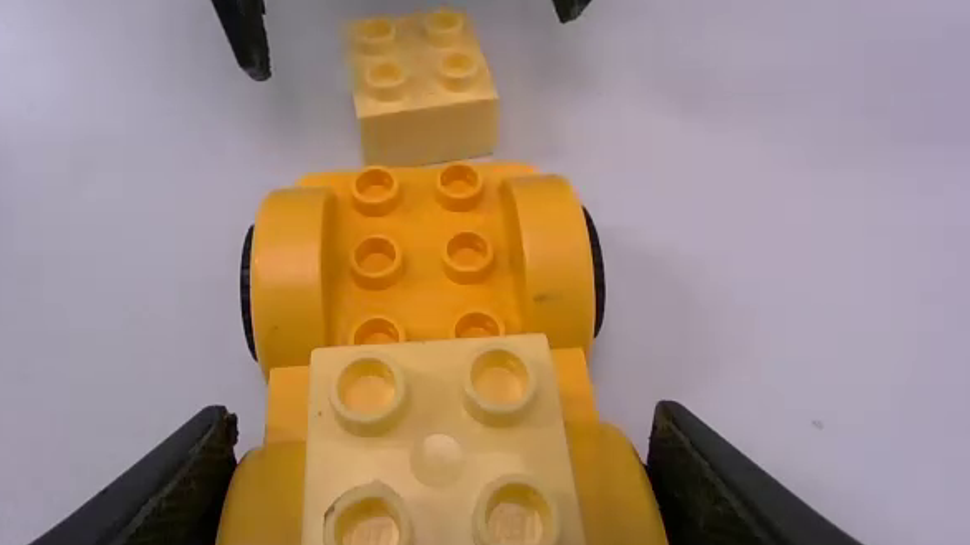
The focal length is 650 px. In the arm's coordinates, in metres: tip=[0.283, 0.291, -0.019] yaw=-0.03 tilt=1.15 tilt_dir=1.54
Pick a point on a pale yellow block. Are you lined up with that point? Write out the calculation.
Pale yellow block: pixel (436, 458)
Going straight down, the gripper lands at: (446, 444)
Error right in the picture ≈ -0.001 m
Error up in the picture ≈ -0.008 m
Picture right, in the arm's axes = (cos(yaw), sin(yaw)) = (cos(-0.03), sin(-0.03)) = (1.000, -0.030)
Picture up, in the arm's axes = (-sin(yaw), cos(yaw)) = (0.030, 1.000)
Move = error right × picture right + error up × picture up = -0.001 × (1.000, -0.030) + (-0.008) × (0.030, 1.000) = (-0.001, -0.008) m
Target = tip + move = (0.283, 0.291) + (-0.001, -0.008) = (0.282, 0.283) m
Length of the move = √((-0.001)² + (-0.008)²) = 0.008 m
Lined up (within 0.02 m)? 0.008 < 0.02, so yes
